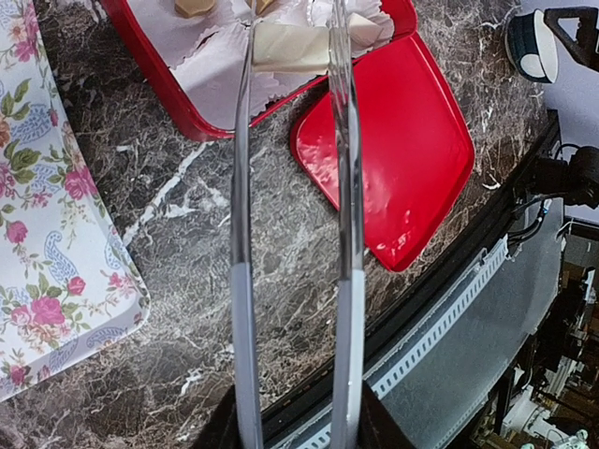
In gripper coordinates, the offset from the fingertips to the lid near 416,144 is 11.9 centimetres to the right, 4.1 centimetres up and 23.8 centimetres forward.
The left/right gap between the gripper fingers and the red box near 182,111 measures 6.0 centimetres to the left.
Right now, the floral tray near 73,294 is 17.0 centimetres from the gripper tips.
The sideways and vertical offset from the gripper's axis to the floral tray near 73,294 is 14.8 centimetres to the left and 2.6 centimetres down.
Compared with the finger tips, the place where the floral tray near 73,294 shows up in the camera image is higher.
